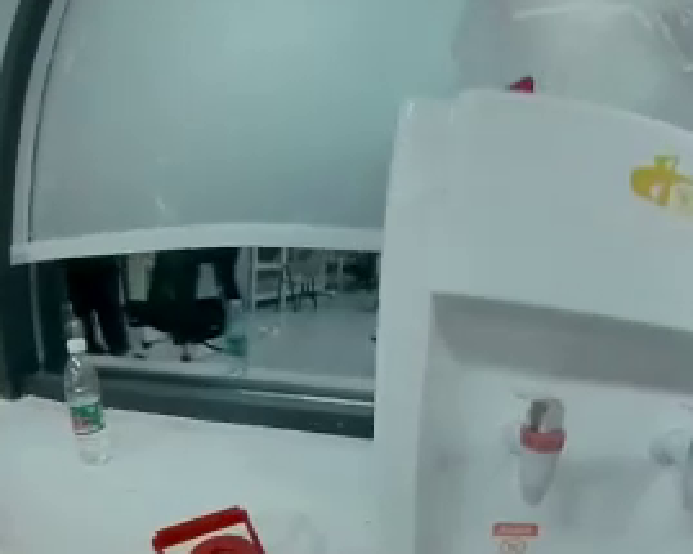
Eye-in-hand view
For this image, determine the depth of the surface at (374, 225). Give it in inches. Tell me briefly. Approximately 33.8 inches.
What's the distance to the surface at (294, 243) from the camera position? Give it in inches. Tell me briefly. Approximately 35.6 inches.
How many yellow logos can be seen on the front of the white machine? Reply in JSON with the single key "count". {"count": 1}
How much farther than the surface at (550, 150) is the surface at (444, 362) from the camera? Give it in inches. Answer in a sentence. The surface at (444, 362) is farther by 1.3 inches.
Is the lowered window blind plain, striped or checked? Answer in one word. Plain
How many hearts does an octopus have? An octopus has three hearts.
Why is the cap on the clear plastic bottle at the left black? The cap on that bottle is actually white, not black.
From the camera's viewpoint, is the yellow logo at pixel (678, 189) closer in than the small label at pixel (511, 544)? Write 1 for yes and 0 for no. 1
